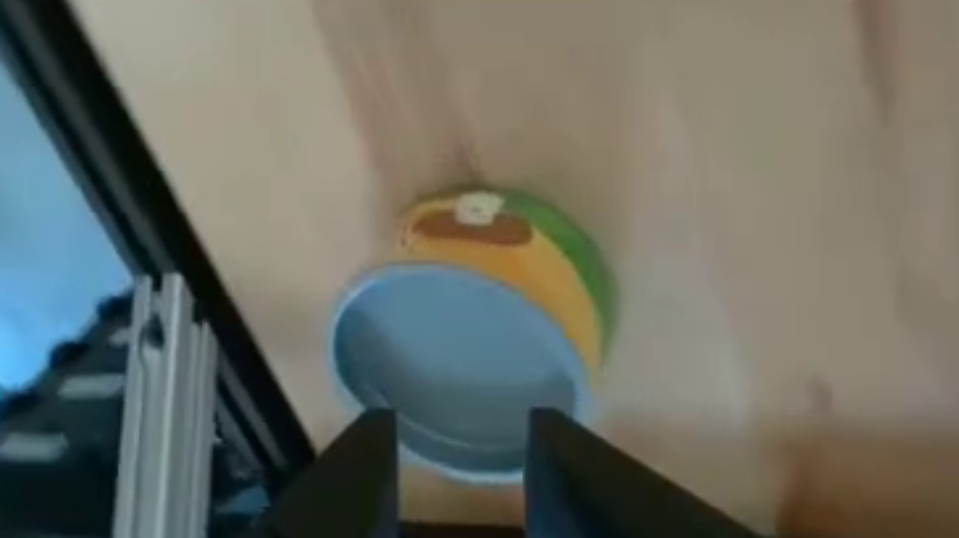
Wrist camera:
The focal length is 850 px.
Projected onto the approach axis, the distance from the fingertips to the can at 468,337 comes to 9.0 centimeters.
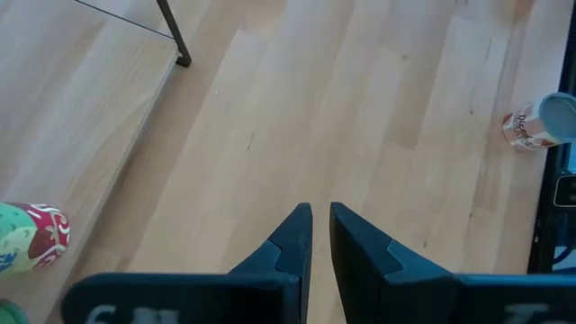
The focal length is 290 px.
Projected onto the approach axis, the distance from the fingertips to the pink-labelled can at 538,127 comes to 25.9 centimeters.
